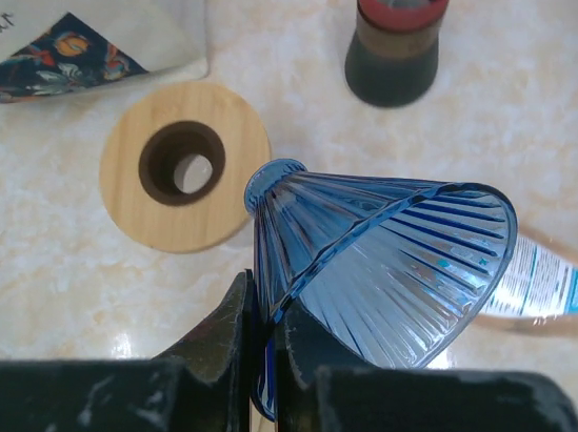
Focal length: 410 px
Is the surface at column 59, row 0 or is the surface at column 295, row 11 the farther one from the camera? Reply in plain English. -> The surface at column 295, row 11, by depth.
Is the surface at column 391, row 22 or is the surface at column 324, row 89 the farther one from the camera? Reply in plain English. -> The surface at column 324, row 89, by depth.
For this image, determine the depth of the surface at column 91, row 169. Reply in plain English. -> 0.446 m.
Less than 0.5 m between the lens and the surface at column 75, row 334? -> yes
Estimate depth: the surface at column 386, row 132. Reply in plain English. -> Close to 0.411 m.
